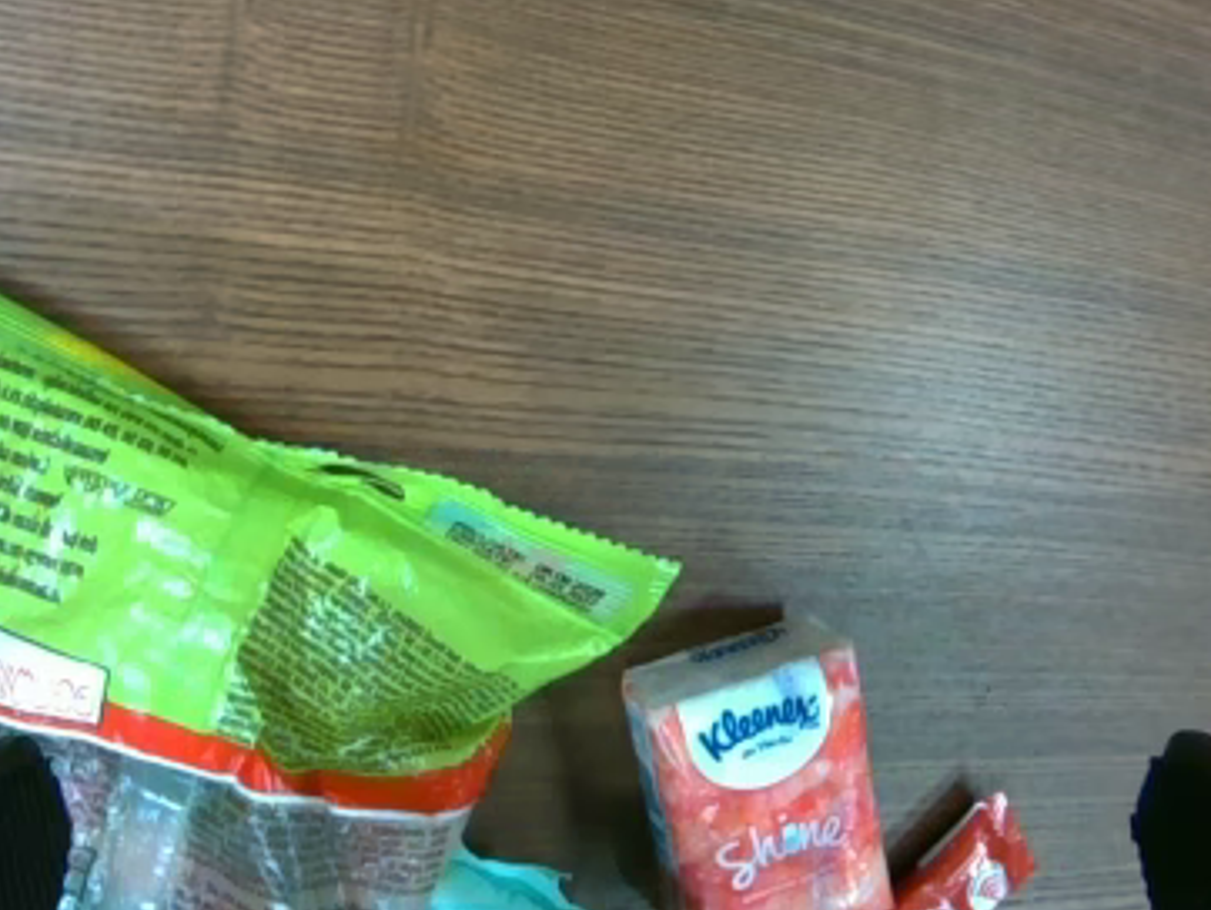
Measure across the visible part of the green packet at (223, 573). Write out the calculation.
Physical span ~ 5.7 cm
Edges: (149, 756), (276, 443)
Span in the image = sqrt((276 - 149)**2 + (756 - 443)**2) = 338 px
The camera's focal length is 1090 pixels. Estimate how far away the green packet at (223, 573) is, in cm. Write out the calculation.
Depth = focal length * physical span / span in the image = 1090 * 5.7 / 338 = 18.4 cm
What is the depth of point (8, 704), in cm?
18.3
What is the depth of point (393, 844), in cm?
20.0
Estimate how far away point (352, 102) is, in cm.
22.5
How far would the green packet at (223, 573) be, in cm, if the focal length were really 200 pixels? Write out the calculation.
Depth = focal length * physical span / span in the image = 200 * 5.7 / 338 = 3.4 cm
